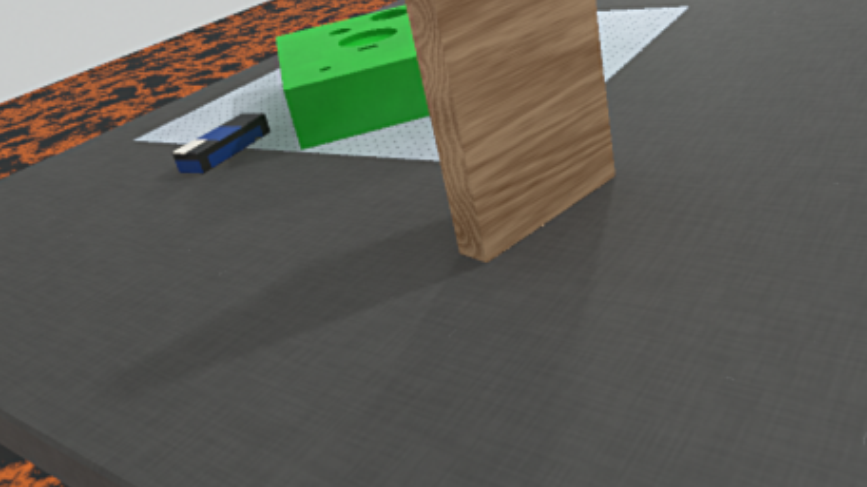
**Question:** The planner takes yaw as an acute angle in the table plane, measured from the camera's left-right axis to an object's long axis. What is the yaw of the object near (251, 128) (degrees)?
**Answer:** 60°

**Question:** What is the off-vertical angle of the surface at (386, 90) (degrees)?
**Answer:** 0°

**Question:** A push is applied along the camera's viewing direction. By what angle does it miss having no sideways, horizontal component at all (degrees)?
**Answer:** 62°

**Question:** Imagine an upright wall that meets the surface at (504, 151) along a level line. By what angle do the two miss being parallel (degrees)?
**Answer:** 0°

